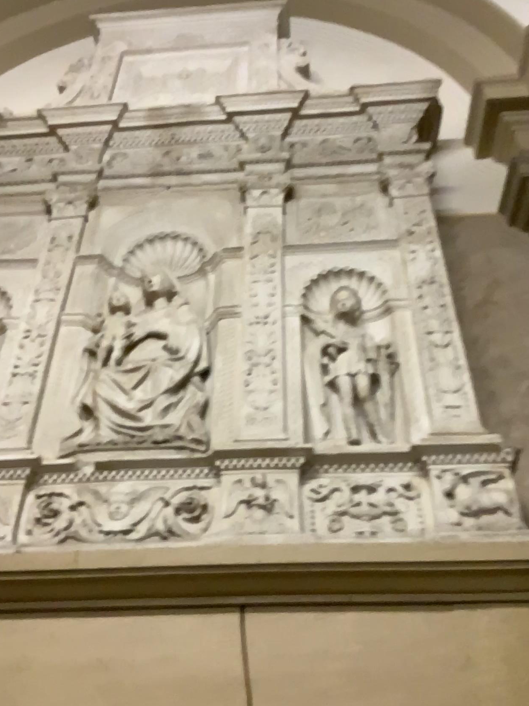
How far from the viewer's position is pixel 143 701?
5.08ft

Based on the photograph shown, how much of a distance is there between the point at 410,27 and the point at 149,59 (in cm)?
139

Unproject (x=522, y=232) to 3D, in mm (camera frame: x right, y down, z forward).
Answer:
(1024, -478, 2743)

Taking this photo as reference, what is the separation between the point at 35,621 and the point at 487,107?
265cm

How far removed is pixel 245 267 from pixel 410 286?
0.60 meters

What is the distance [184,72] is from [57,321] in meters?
1.56

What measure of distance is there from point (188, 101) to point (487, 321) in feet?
5.34

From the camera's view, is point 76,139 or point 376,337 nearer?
point 376,337

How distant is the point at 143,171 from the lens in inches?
115

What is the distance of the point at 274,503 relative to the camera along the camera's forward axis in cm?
185

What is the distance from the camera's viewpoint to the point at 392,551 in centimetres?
163

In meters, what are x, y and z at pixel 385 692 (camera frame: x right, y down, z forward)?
(0.27, 0.76, 1.53)

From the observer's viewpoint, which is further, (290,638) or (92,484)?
(92,484)

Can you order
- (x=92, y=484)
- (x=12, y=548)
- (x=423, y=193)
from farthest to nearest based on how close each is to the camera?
(x=423, y=193)
(x=92, y=484)
(x=12, y=548)

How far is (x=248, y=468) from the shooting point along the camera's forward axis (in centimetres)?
193

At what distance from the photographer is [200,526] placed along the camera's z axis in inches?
71.7

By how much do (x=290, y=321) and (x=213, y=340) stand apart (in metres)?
0.27

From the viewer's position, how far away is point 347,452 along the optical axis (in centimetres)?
196

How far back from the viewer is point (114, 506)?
6.21 feet

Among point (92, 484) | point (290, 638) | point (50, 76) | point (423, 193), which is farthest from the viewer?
point (50, 76)

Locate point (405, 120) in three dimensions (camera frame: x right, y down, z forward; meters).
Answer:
(0.59, -0.98, 2.92)

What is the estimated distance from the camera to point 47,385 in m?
2.23

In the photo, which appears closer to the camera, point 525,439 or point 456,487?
point 456,487
